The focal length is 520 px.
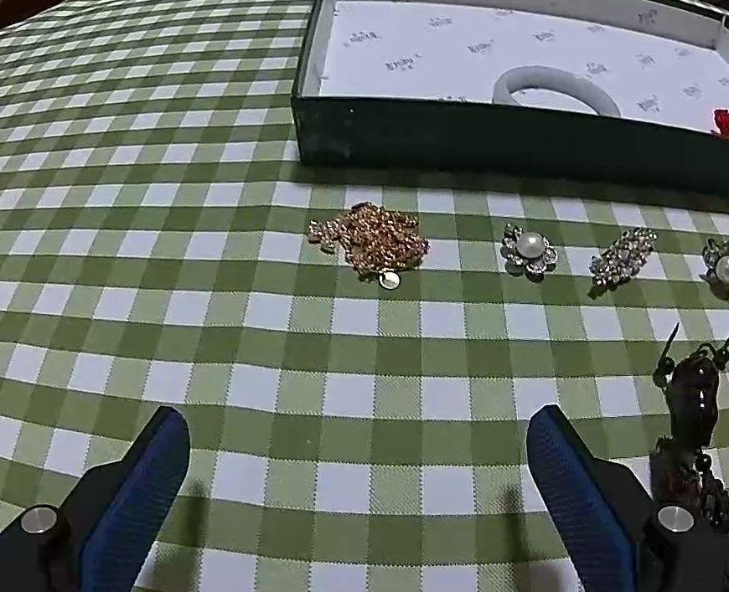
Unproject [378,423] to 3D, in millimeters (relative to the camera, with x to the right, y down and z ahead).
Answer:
(4, 37, 147)

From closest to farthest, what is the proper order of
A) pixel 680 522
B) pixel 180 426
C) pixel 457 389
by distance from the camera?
pixel 680 522, pixel 180 426, pixel 457 389

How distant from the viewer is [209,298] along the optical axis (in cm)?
17.3

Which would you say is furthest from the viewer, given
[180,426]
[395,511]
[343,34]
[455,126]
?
[343,34]

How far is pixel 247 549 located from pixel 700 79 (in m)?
0.392

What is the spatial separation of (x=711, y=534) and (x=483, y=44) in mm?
300

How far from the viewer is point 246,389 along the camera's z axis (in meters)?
0.153

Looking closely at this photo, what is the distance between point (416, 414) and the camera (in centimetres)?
14.9

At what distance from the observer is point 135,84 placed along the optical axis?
265 millimetres

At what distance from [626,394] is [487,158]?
0.365 ft

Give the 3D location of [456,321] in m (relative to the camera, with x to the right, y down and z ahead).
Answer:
(0.030, 0.009, 0.169)

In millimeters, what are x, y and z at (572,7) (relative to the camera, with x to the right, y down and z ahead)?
(160, -219, 327)

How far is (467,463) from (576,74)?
0.247 m

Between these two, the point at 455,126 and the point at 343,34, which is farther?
the point at 343,34

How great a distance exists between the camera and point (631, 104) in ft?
0.846

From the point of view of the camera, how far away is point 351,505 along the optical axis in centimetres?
13.2

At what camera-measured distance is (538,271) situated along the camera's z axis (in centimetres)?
17.9

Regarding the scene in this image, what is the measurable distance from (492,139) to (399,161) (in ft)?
0.131

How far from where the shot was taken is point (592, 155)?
200 mm

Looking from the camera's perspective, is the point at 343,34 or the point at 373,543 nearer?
the point at 373,543

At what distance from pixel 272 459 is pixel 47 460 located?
0.073 meters

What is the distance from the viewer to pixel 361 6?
325 millimetres

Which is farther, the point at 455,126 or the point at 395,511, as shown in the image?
the point at 455,126
